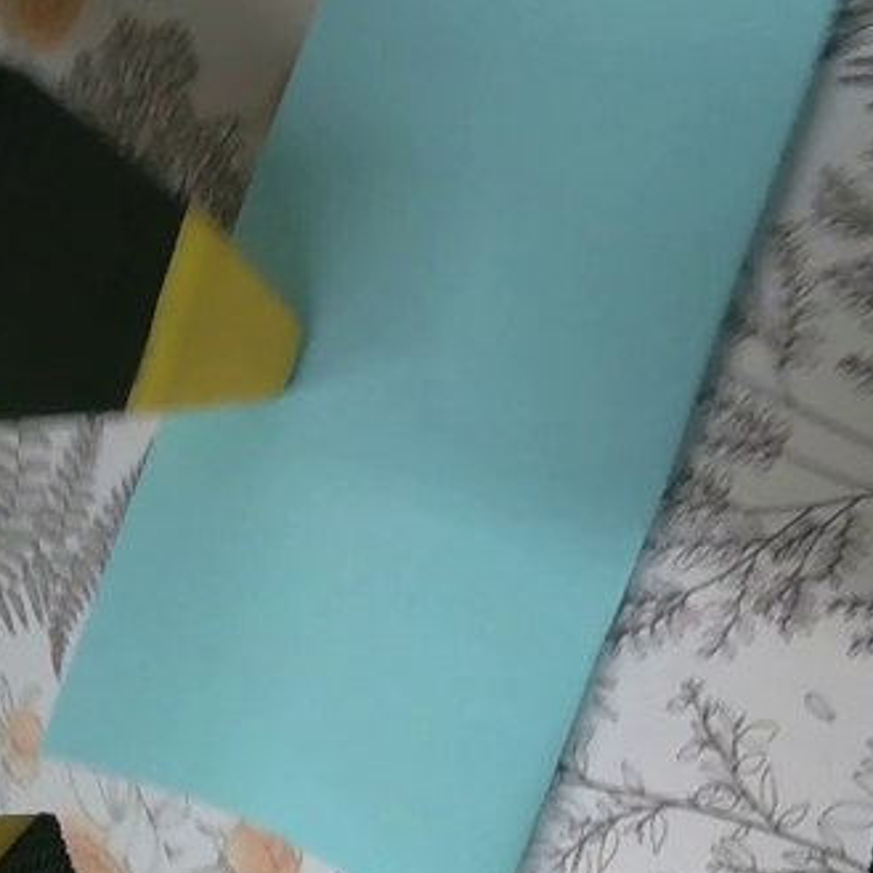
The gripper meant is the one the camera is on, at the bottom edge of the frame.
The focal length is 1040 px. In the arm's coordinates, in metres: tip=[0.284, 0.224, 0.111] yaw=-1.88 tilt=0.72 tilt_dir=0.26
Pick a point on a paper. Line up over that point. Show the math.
Paper: pixel (362, 590)
Going straight down, the gripper lands at: (712, 741)
Offset right in the picture ≈ -0.065 m
Offset up in the picture ≈ 0.027 m
Picture right, in the arm's axes = (cos(yaw), sin(yaw)) = (cos(-1.88), sin(-1.88)) = (-0.304, -0.953)
Picture up, in the arm's axes = (-sin(yaw), cos(yaw)) = (0.953, -0.304)
Move = offset right × picture right + offset up × picture up = -0.065 × (-0.304, -0.953) + 0.027 × (0.953, -0.304) = (0.045, 0.054) m
Target = tip + move = (0.284, 0.224) + (0.045, 0.054) = (0.329, 0.278) m
Length of the move = √(0.045² + 0.054²) = 0.070 m
Lined up already (within 0.02 m)? 0.070 ≥ 0.02, so no
